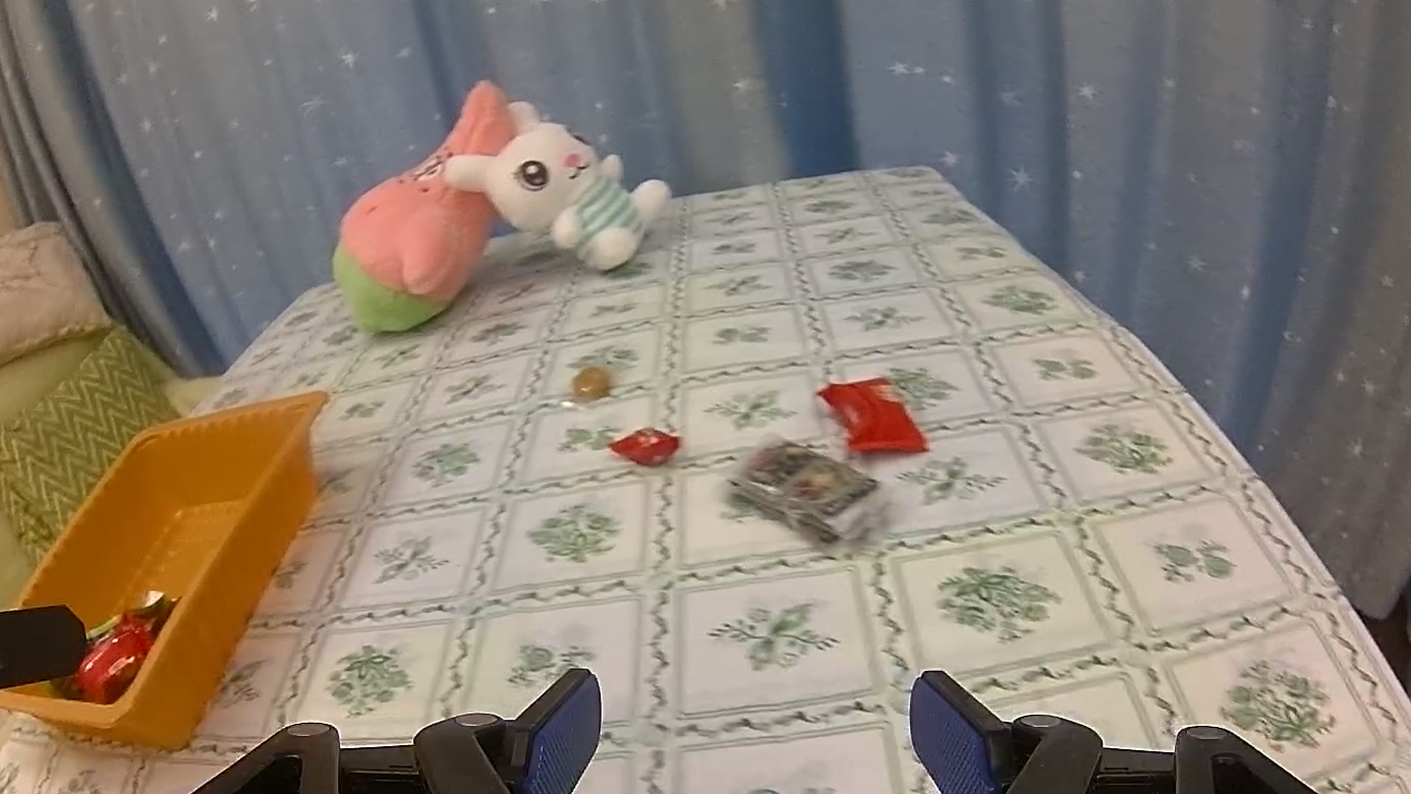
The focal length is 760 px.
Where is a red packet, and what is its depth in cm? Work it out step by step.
Location: (872, 417)
Edges: (844, 437), (903, 402)
Size in the image = sqrt((903 - 844)^2 + (437 - 402)^2) = 69 px
True size ≈ 3.9 cm
Depth = focal length * true size / size in the image = 760 * 3.9 / 69 = 43.0 cm
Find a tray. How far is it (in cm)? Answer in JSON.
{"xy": [198, 450], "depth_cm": 46.4}
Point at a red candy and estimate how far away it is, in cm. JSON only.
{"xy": [646, 445], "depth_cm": 43.0}
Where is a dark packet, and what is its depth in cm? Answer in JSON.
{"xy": [804, 492], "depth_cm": 37.1}
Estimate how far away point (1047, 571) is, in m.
0.335
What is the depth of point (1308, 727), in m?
0.242
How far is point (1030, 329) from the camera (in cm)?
49.6
